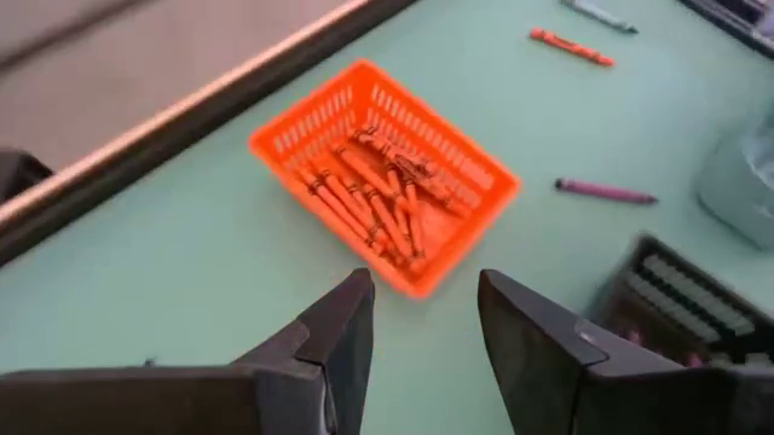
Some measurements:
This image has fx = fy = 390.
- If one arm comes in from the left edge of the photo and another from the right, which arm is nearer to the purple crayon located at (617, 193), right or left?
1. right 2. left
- 1
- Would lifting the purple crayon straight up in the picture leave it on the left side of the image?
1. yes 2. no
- 2
